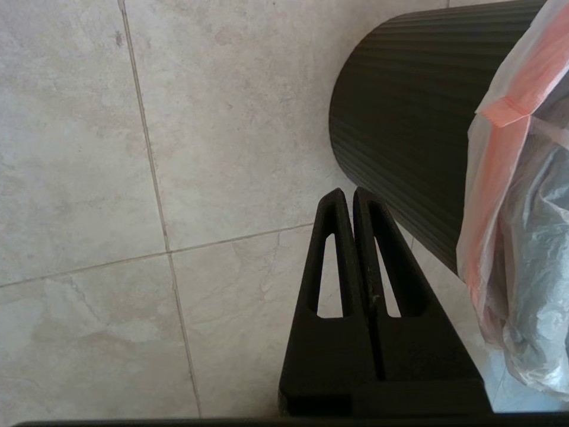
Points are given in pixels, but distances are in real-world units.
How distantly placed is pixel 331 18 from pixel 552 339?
0.307m

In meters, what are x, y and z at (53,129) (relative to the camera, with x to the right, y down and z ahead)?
(-0.177, -0.065, 0.313)

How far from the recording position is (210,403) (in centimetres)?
50.1

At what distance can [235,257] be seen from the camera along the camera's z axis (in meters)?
0.420

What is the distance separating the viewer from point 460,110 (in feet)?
0.713

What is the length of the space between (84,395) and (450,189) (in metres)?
0.428

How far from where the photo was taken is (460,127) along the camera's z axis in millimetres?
215

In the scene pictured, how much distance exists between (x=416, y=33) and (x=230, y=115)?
170 millimetres

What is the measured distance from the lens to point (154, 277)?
1.305 ft

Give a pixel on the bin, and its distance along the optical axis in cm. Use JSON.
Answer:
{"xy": [405, 137], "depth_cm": 26.4}

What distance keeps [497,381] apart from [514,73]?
824mm

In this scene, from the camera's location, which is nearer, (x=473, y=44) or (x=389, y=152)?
(x=473, y=44)

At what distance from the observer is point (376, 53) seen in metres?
0.323

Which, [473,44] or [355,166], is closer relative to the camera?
[473,44]

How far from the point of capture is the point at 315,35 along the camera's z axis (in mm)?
350

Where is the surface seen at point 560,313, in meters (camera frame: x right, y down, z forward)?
(0.125, 0.045, 0.164)

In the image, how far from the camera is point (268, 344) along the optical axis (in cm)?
49.3

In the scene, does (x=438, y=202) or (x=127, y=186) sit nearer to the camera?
(x=438, y=202)
